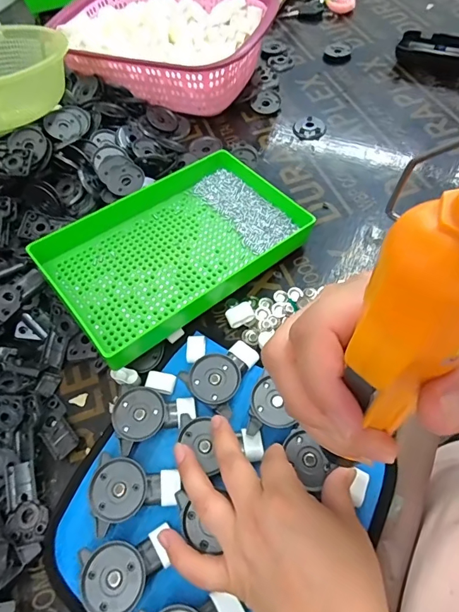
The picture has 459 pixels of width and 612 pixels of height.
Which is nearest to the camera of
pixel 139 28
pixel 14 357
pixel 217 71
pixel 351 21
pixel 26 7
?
pixel 14 357

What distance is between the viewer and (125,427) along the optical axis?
33.1 cm

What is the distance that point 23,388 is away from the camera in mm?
360

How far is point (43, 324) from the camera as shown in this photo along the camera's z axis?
391mm

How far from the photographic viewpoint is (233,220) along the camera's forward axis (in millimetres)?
440

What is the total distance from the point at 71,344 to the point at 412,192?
1.318 ft

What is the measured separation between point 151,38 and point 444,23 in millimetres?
441

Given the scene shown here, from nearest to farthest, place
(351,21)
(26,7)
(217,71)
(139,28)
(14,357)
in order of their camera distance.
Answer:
(14,357) < (217,71) < (139,28) < (351,21) < (26,7)

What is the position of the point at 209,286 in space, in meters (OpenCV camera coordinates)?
(-0.019, -0.019, 0.394)

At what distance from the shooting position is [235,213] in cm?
44.4

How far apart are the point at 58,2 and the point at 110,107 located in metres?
0.409

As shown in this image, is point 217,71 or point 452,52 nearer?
point 217,71

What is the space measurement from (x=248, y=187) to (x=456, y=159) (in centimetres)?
24.7

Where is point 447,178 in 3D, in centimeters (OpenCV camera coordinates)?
(24.9, -14.6, 47.5)

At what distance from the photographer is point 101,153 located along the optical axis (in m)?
0.474

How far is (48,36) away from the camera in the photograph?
1.595ft

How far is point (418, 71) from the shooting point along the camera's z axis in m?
0.577

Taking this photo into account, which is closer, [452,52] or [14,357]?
[14,357]

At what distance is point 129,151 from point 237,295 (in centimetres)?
23.8

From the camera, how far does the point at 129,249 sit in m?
0.414

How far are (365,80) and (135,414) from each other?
0.549m

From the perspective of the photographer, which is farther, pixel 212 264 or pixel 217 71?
pixel 217 71

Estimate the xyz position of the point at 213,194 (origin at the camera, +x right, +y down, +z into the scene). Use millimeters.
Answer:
(-19, -126, 459)
